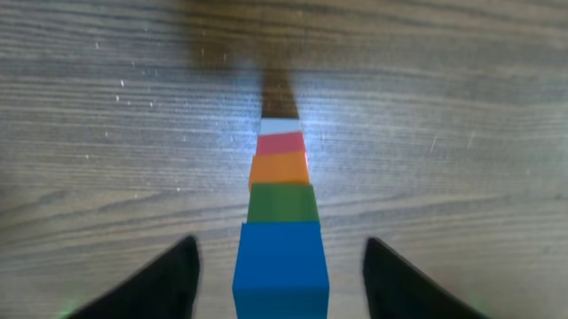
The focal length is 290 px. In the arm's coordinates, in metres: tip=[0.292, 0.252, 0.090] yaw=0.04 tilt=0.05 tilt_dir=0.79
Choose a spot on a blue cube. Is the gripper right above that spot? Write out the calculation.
Blue cube: pixel (281, 260)
Where the gripper would land: (283, 251)
Error right in the picture ≈ -0.001 m
Error up in the picture ≈ 0.009 m (measured in the arm's xy plane; from this camera angle, the point appears below the landing spot)
Picture right, in the arm's axes = (cos(yaw), sin(yaw)) = (cos(0.04), sin(0.04)) = (0.999, 0.040)
Picture up, in the arm's axes = (-sin(yaw), cos(yaw)) = (-0.040, 0.999)
Move = error right * picture right + error up * picture up = -0.001 * (0.999, 0.040) + 0.009 * (-0.040, 0.999) = (-0.001, 0.009) m
Goal = tip + move = (0.292, 0.252) + (-0.001, 0.009) = (0.291, 0.261) m
Length of the move = sqrt((-0.001)^2 + 0.009^2) = 0.009 m
Lined up (within 0.02 m)? 0.009 < 0.02, so yes
